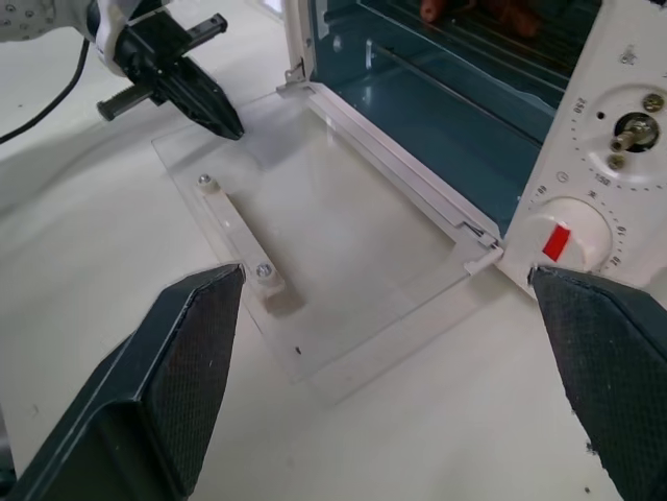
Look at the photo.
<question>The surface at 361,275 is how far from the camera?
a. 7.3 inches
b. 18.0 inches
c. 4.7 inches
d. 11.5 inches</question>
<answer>d. 11.5 inches</answer>
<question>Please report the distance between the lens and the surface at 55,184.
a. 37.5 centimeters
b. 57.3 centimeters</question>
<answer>a. 37.5 centimeters</answer>
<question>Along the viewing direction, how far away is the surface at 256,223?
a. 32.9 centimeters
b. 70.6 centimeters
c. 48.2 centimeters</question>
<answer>a. 32.9 centimeters</answer>
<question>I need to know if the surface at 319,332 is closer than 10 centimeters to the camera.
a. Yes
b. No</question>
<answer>b. No</answer>
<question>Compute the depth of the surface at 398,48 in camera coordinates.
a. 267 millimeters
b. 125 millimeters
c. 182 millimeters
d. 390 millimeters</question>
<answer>d. 390 millimeters</answer>
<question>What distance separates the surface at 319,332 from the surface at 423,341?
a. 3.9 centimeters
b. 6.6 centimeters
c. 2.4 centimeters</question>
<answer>b. 6.6 centimeters</answer>
